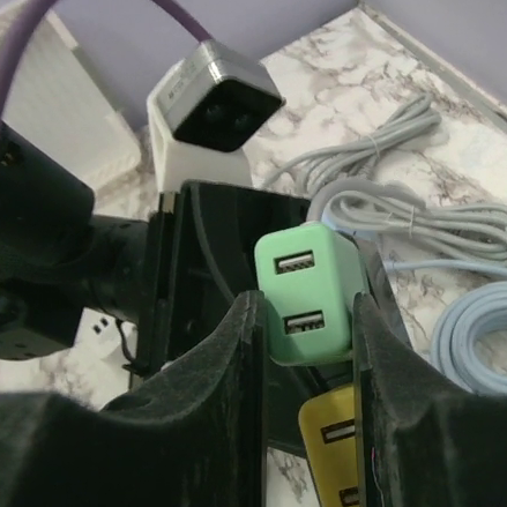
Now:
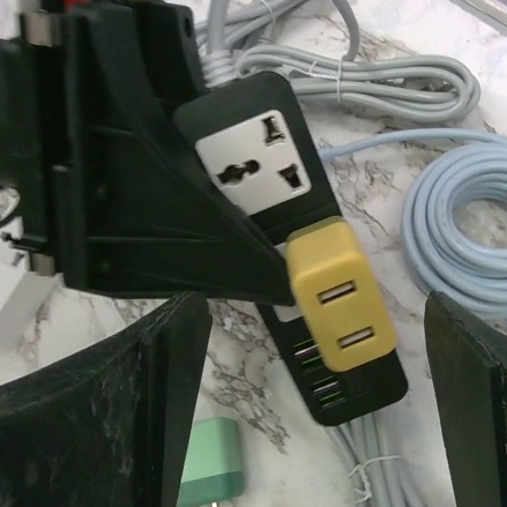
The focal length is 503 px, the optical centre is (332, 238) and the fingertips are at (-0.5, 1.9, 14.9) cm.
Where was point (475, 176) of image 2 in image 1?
[500, 309]
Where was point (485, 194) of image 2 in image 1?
out of view
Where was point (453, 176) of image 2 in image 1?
[481, 306]
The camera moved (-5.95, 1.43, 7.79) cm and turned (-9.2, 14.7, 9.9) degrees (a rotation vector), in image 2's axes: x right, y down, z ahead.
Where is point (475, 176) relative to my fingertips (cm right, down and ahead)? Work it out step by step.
Same point in image 1: (500, 309)
Lens distortion: small
With the camera's turn undone = (500, 309) rotated by (9.2, -14.7, -9.9) degrees = (367, 209)
Parallax in x = 367 - 475 = -108 px
Pixels from centre = 367 - 332 = 35 px
Depth = (focal length · move right - pixels from centre · move ahead) / parallax = (503 · (-5.95) - 35 · 7.79) / (-108) = (-2992.85 - 272.65) / (-108) = -3265.5 / (-108) = 30.2 cm
Right of the camera = (x - centre x) · depth / focal length = (475 - 332) · 30.2 / 503 = 8.6 cm
Down from the camera = (y - centre y) · depth / focal length = (176 - 238) · 30.2 / 503 = -3.7 cm
From the fingertips = (right, down, depth) - fingertips = (8.6, -3.7, 30.2) - (-0.5, 1.9, 14.9) = (9.1, -5.6, 15.3) cm
Between the fingers? no
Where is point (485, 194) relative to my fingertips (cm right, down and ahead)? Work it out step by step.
Same point in image 1: out of view, so can't triangulate
Depth by eye ≈ 32.6 cm
Right of the camera = (x - centre x) · depth / focal length = (485 - 332) · 32.6 / 503 = 9.9 cm
Down from the camera = (y - centre y) · depth / focal length = (194 - 238) · 32.6 / 503 = -2.9 cm
From the fingertips = (right, down, depth) - fingertips = (9.9, -2.9, 32.6) - (-0.5, 1.9, 14.9) = (10.4, -4.8, 17.7) cm
Between the fingers? no
